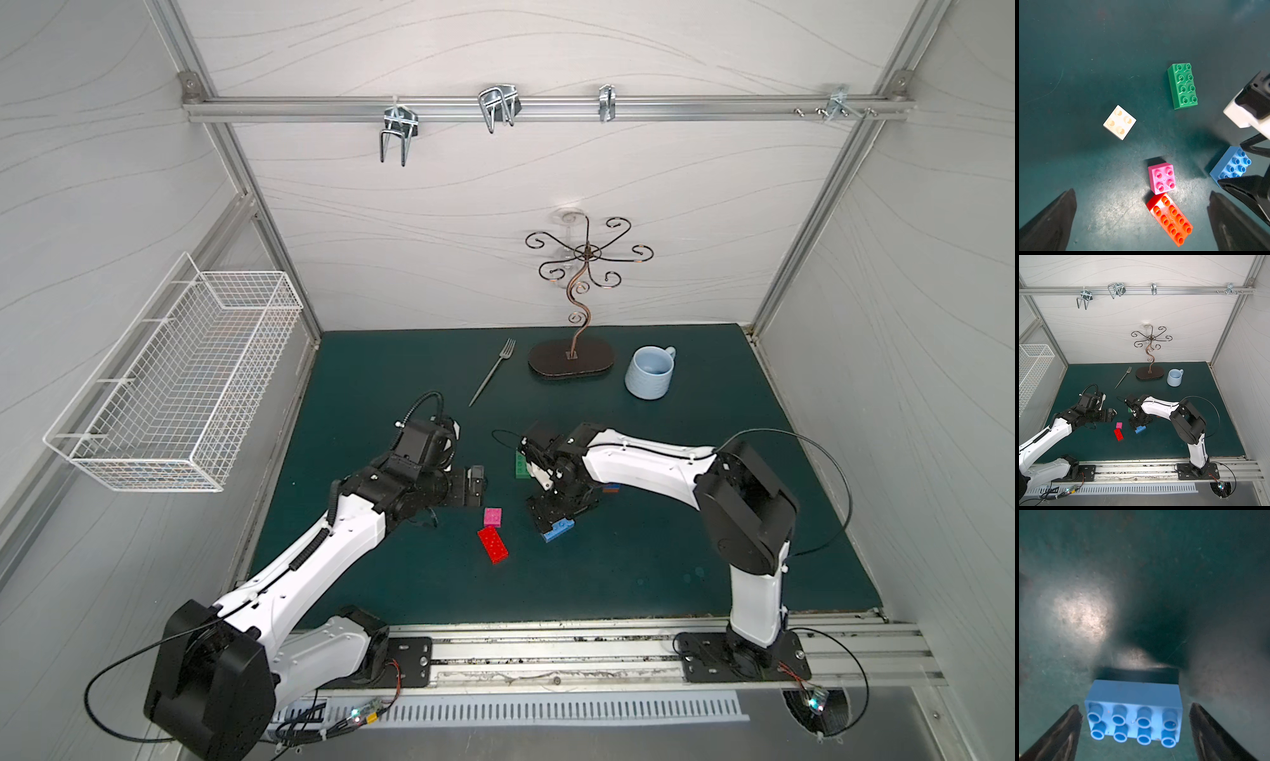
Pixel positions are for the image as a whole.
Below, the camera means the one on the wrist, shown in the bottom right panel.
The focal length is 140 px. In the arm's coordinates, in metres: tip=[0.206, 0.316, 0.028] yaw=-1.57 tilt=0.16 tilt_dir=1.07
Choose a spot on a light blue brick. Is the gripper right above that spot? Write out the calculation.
Light blue brick: at (1134, 712)
Where the gripper would land: (1132, 713)
Gap right in the picture ≈ 0.002 m
Gap up in the picture ≈ 0.007 m
Picture right, in the arm's axes = (cos(yaw), sin(yaw)) = (cos(-1.57), sin(-1.57)) = (0.001, -1.000)
Picture up, in the arm's axes = (-sin(yaw), cos(yaw)) = (1.000, 0.001)
Move = gap right · picture right + gap up · picture up = 0.002 · (0.001, -1.000) + 0.007 · (1.000, 0.001) = (0.007, -0.002) m
New position = tip + move = (0.206, 0.316) + (0.007, -0.002) = (0.213, 0.314) m
Distance to move = √(0.007² + (-0.002)²) = 0.007 m
Lined up (within 0.02 m)? 0.007 < 0.02, so yes
